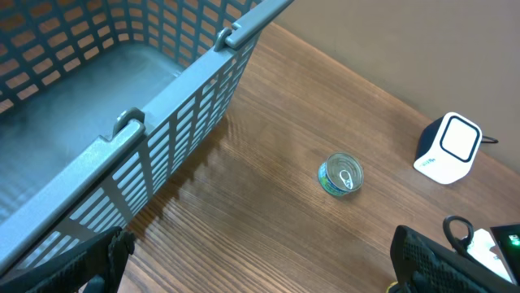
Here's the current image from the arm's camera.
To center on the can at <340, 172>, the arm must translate right.
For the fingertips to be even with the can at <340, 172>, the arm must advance 334 mm.
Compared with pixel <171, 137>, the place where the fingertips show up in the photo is lower.
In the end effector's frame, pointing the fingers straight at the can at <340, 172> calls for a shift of 143 mm to the right and 175 mm down.
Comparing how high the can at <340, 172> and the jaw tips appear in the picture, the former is higher.
